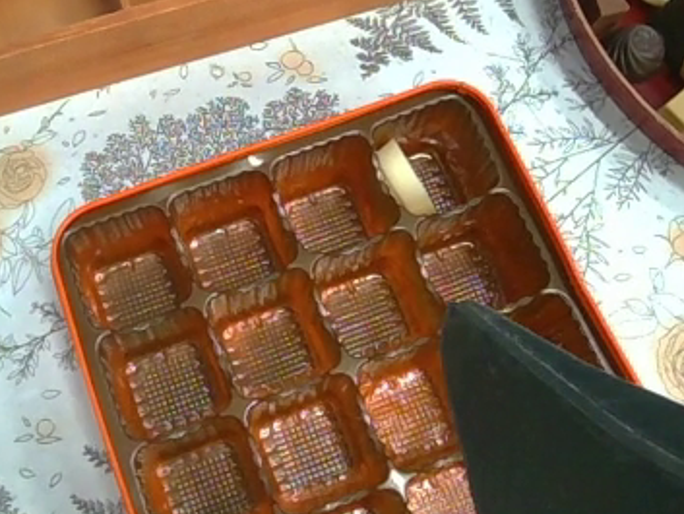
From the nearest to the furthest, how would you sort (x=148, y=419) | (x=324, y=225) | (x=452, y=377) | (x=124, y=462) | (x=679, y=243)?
(x=452, y=377) < (x=124, y=462) < (x=148, y=419) < (x=324, y=225) < (x=679, y=243)

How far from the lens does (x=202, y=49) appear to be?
1.263ft

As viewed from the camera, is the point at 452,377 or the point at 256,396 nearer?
the point at 452,377

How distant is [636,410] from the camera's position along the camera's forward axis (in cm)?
10.0

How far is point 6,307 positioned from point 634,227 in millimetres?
279

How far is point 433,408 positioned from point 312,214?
0.311ft

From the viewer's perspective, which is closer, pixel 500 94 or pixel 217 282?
pixel 217 282

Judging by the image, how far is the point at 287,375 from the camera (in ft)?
1.131

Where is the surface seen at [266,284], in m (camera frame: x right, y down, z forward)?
(-0.032, 0.011, 0.343)

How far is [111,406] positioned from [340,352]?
0.287 ft

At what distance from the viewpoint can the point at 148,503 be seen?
301mm

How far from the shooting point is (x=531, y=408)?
11.4 centimetres

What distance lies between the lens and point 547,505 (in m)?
0.110

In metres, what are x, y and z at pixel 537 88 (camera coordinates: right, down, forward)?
(0.090, -0.080, 0.405)

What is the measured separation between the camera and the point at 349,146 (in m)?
0.341

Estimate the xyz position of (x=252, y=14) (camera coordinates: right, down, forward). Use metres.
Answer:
(-0.041, -0.110, 0.373)

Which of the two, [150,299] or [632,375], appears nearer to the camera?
[632,375]

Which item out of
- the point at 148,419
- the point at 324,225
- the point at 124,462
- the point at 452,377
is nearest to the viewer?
the point at 452,377

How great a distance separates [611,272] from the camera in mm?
383

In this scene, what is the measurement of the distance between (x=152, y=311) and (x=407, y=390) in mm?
111

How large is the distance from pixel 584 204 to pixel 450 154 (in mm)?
70

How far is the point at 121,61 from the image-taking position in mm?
369

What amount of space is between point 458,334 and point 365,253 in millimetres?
205
